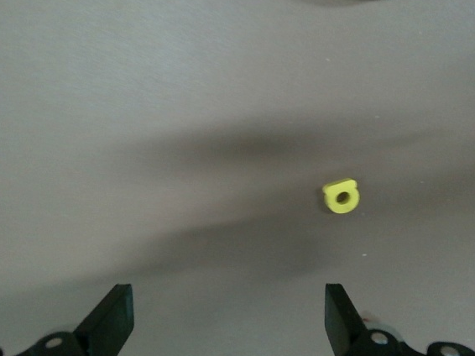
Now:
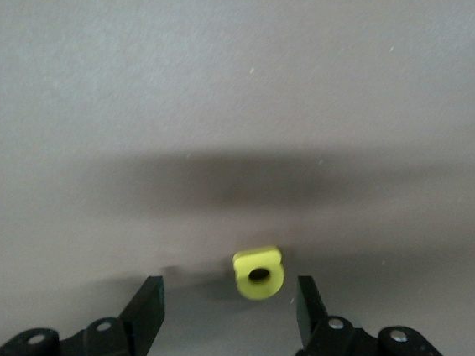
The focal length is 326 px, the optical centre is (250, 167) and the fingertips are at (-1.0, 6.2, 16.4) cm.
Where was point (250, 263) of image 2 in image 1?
[335, 190]
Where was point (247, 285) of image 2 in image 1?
[335, 204]
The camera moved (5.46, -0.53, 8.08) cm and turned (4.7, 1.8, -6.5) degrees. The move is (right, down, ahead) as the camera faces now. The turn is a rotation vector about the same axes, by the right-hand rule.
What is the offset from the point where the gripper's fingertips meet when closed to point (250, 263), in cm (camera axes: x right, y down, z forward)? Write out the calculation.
In image 1: (335, 190)
Lens distortion: small
Without the rotation = (335, 190) rotated by (-4.7, -1.8, 6.5) degrees = (320, 226)
Parallax in x = 320 - 250 = 70 px
Pixels from centre = 320 - 250 = 70 px
Depth = (focal length * move right - pixels from centre * move ahead) / parallax = (326 * 5.46 - 70 * 8.08) / 70 = (1779.96 - 565.6) / 70 = 1214.36 / 70 = 17.3 cm
Right of the camera = (x - centre x) * depth / focal length = (250 - 250) * 17.3 / 326 = 0.0 cm
Down from the camera = (y - centre y) * depth / focal length = (263 - 167) * 17.3 / 326 = 5.1 cm
Offset = (right, down, depth) - fingertips = (0.0, 5.1, 17.3) - (-1.0, 6.2, 16.4) = (1.0, -1.1, 0.9) cm
Would closing now pinch that exact spot? maybe
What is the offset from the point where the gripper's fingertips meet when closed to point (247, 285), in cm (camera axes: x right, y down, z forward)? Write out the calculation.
In image 1: (335, 204)
Lens distortion: small
Without the rotation = (335, 204) rotated by (-4.7, -1.8, 6.5) degrees = (319, 240)
Parallax in x = 319 - 247 = 72 px
Pixels from centre = 319 - 250 = 69 px
Depth = (focal length * move right - pixels from centre * move ahead) / parallax = (326 * 5.46 - 69 * 8.08) / 72 = (1779.96 - 557.52) / 72 = 1222.44 / 72 = 17.0 cm
Right of the camera = (x - centre x) * depth / focal length = (247 - 250) * 17.0 / 326 = -0.2 cm
Down from the camera = (y - centre y) * depth / focal length = (285 - 167) * 17.0 / 326 = 6.2 cm
Offset = (right, down, depth) - fingertips = (-0.2, 6.2, 17.0) - (-1.0, 6.2, 16.4) = (0.8, 0.0, 0.6) cm
Would closing now pinch that exact spot? yes
